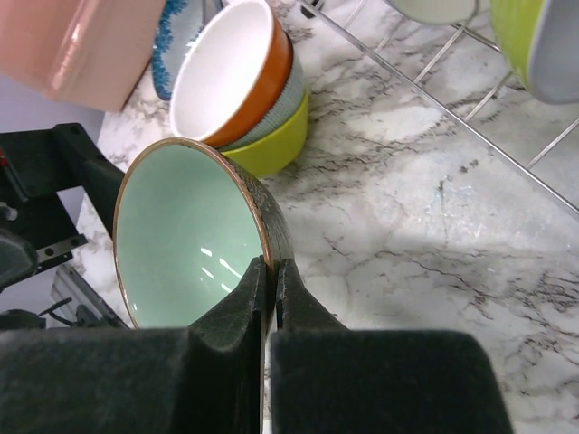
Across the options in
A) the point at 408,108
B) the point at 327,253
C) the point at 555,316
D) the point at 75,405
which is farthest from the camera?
the point at 327,253

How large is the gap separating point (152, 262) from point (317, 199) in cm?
14.1

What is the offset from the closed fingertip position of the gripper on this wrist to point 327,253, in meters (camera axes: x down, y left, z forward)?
(0.007, -0.033, 0.130)

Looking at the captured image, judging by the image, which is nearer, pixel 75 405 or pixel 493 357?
pixel 75 405

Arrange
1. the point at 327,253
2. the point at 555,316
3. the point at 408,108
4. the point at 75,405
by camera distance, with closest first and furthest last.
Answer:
the point at 75,405
the point at 555,316
the point at 408,108
the point at 327,253

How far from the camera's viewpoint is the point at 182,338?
3.7 centimetres

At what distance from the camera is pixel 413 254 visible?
23.1cm

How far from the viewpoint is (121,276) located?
0.21 meters

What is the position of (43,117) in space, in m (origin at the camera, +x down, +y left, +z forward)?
(-0.197, 0.477, 0.672)

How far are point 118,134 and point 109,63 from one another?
0.13m

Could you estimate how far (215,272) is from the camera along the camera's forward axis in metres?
0.21

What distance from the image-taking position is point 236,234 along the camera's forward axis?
201mm

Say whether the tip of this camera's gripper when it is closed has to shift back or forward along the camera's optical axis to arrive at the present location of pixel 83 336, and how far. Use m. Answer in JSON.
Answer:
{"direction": "back", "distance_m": 0.115}

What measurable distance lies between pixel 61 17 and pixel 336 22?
0.41m

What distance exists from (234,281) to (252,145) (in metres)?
0.10

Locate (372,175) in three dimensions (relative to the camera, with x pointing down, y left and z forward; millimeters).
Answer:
(-33, -59, 263)

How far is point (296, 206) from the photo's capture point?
31.1cm

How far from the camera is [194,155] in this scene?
174mm

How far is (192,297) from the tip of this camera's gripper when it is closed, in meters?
0.09

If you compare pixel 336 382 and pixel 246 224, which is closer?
pixel 336 382

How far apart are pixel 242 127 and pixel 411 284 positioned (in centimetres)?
15.3

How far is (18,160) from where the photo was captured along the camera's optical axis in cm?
25.1

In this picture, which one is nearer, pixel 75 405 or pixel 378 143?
pixel 75 405

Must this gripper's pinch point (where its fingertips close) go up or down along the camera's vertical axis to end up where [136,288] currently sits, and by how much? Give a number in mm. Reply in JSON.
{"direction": "down", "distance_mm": 21}

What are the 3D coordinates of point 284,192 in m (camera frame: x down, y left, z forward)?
(-0.025, 0.007, 0.323)

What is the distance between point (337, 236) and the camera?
27.5 centimetres

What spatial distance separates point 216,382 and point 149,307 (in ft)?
0.57
